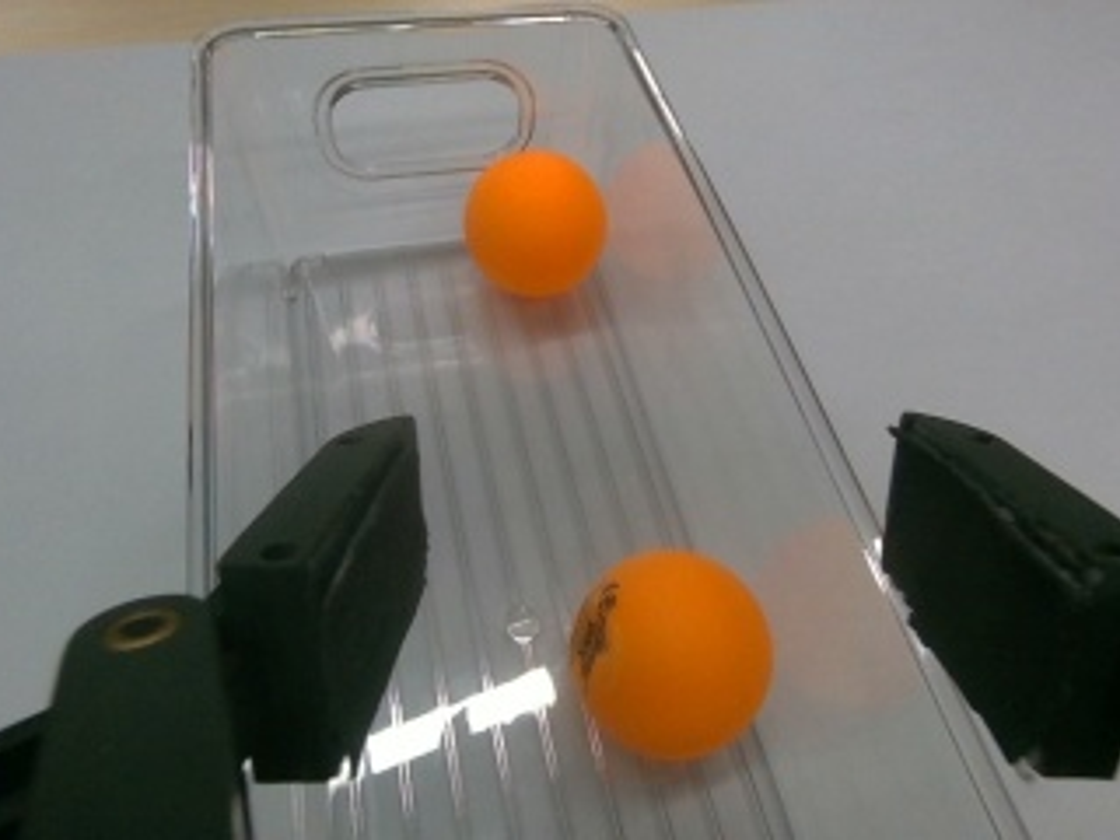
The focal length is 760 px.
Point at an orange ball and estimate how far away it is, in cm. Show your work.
Position in the image: (670, 635)
Edge pixels: (599, 583), (745, 729)
Size in pixels = √((745 - 599)² + (729 - 583)²) = 206 px
Actual size ≈ 3.9 cm
Depth = focal length × actual size / size in pixels = 760 × 3.9 / 206 = 14.4 cm
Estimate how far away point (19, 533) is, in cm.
18.0
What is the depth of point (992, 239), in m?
0.264
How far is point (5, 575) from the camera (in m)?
0.175
